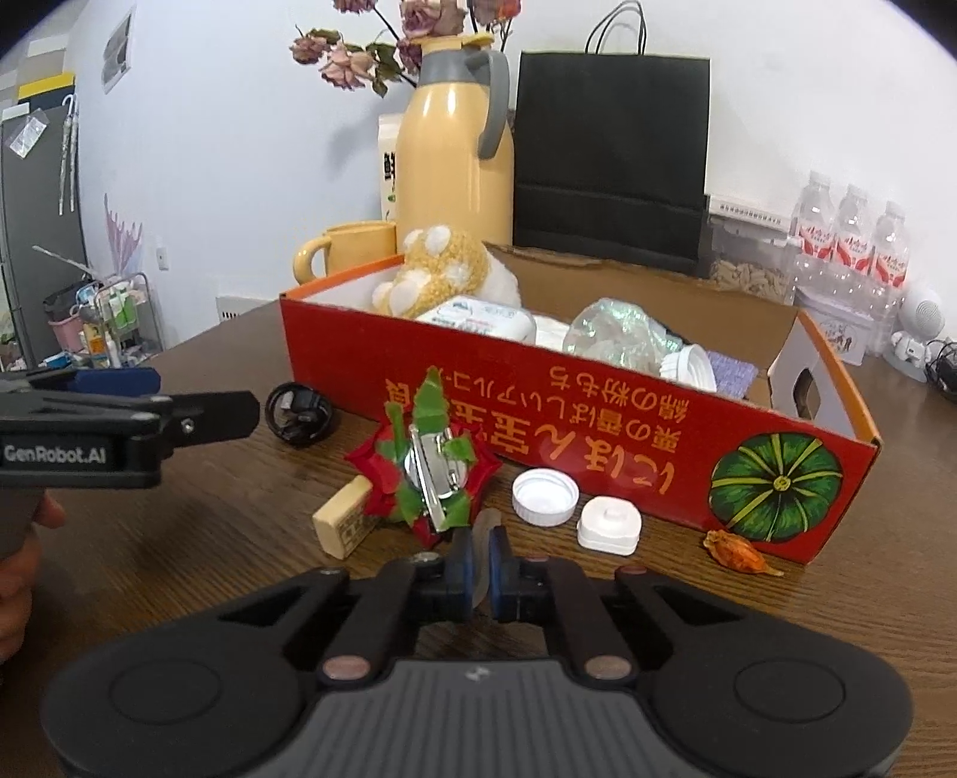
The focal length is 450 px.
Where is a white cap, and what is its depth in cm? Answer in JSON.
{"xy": [543, 495], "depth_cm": 19.5}
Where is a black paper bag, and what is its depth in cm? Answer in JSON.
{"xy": [609, 130], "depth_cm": 43.9}
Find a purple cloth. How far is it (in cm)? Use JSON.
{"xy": [735, 376], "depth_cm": 24.0}
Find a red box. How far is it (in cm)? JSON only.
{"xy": [772, 465], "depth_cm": 15.1}
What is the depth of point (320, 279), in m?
0.28
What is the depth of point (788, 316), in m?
0.30
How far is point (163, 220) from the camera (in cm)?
110.7
